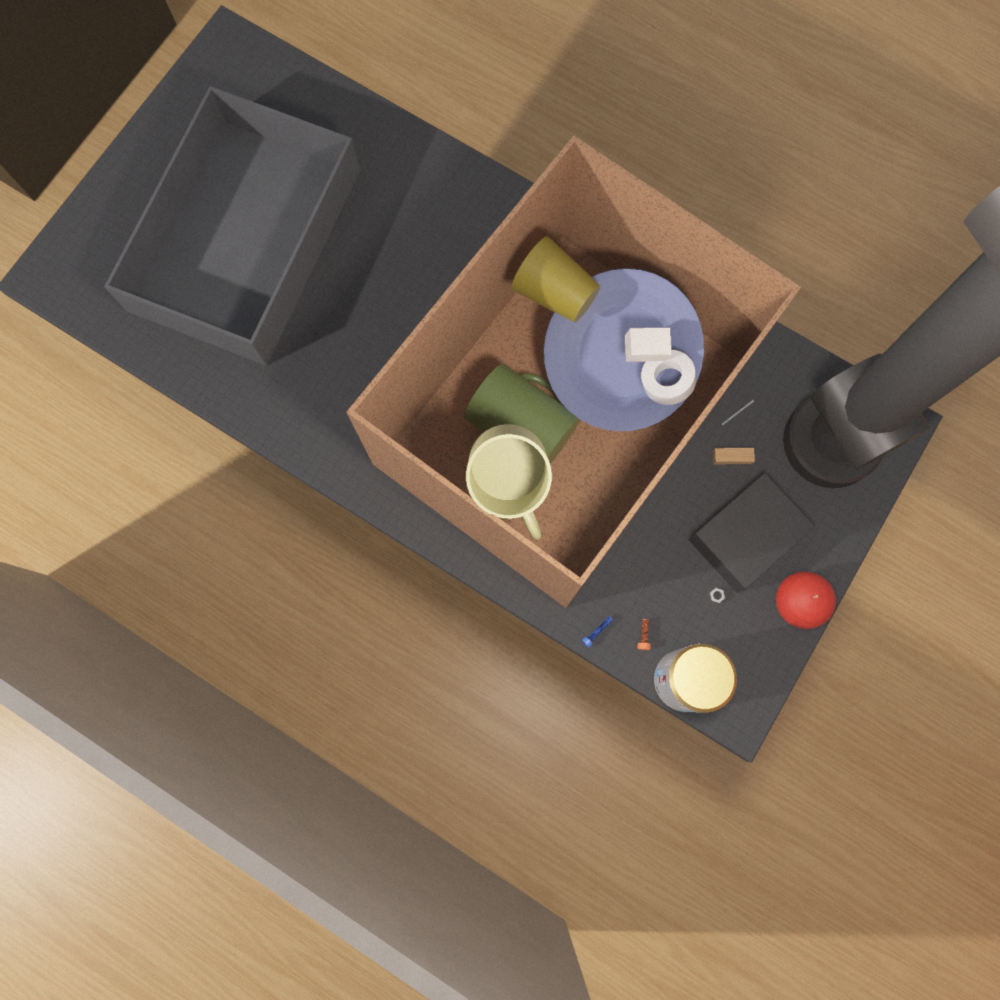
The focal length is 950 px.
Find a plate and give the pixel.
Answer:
[601,352]

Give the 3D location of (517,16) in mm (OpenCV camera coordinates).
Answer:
(38, -1053, 2070)

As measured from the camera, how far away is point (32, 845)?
170.5cm

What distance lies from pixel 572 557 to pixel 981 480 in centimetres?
109.7

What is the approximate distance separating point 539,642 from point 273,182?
0.94 meters

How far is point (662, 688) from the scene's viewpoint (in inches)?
42.88

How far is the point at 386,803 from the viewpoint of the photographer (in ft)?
5.58

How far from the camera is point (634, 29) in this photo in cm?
206.4

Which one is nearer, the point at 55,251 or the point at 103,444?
the point at 55,251

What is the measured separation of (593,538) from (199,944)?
1096 millimetres

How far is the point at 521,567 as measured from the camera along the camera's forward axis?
1112mm

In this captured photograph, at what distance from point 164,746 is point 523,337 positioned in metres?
0.67

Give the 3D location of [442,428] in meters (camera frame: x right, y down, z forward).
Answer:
(-0.073, -0.091, 1.205)

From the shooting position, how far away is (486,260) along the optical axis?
41.20 inches

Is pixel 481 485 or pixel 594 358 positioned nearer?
pixel 481 485

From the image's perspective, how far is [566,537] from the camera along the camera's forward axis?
46.29 inches

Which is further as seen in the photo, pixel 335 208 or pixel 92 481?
pixel 92 481

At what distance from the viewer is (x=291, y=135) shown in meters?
1.26
